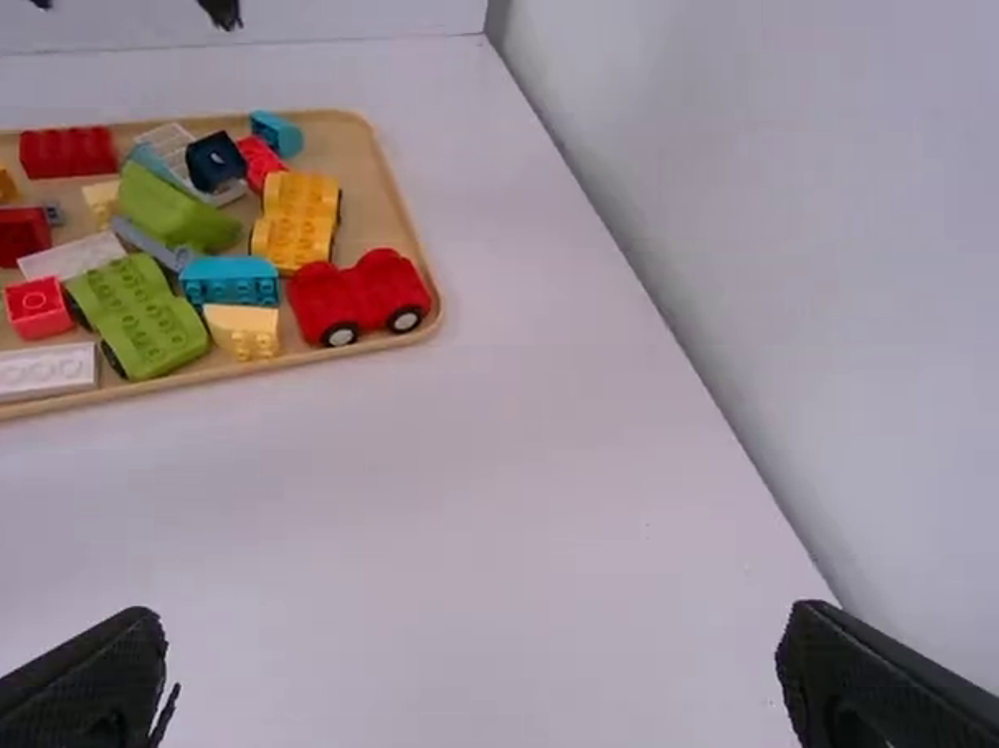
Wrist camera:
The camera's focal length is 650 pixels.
### What lateral correction lines the TCP up with the green car at pixel (152, 331)? Give it in inches. Answer in JSON. Use signs: + is left.
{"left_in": 8.3}

### How far forward, along the gripper's axis, is the green car at pixel (152, 331) from the tips of the jaws? Give it in inches. Answer in JSON.
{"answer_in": 12.8}

